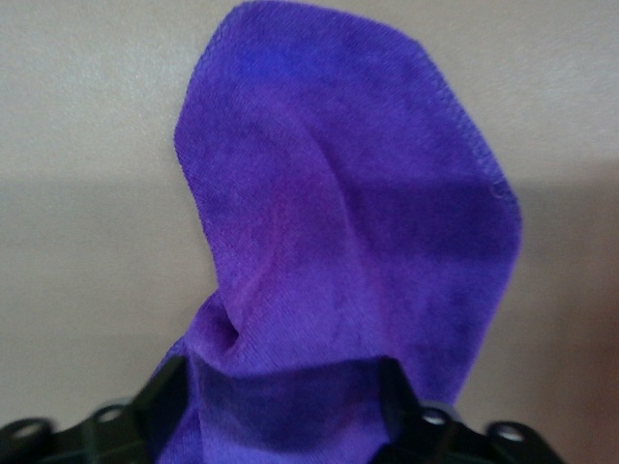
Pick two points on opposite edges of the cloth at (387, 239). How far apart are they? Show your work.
True size ≈ 12.5 cm
Edge pixels: (204, 231), (517, 246)
Size in the image = sqrt((517 - 204)^2 + (246 - 231)^2) = 313 px
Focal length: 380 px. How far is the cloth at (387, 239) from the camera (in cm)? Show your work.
Depth = focal length * true size / size in the image = 380 * 12.5 / 313 = 15.2 cm
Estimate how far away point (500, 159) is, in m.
0.147
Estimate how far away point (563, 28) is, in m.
0.136
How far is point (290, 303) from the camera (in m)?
0.131
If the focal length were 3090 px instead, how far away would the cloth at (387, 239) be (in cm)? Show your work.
Depth = focal length * true size / size in the image = 3090 * 12.5 / 313 = 123.4 cm
